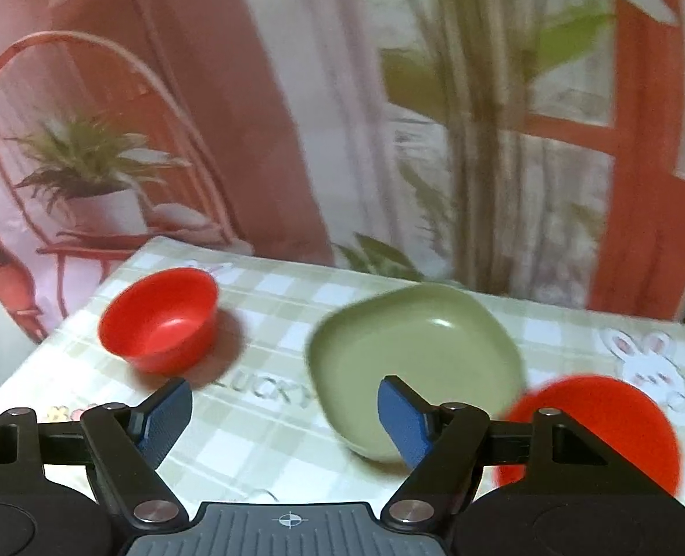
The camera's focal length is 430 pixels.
> Which of point <210, 368> or point <562, 30> is the shorter distance from the camera?
point <562, 30>
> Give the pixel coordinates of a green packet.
This photo doesn't show any green packet.
> Along the viewing direction, how far away is the green plate at <413, 352>?
0.347 meters
> Give me the depth of point <214, 199>.
0.505 meters
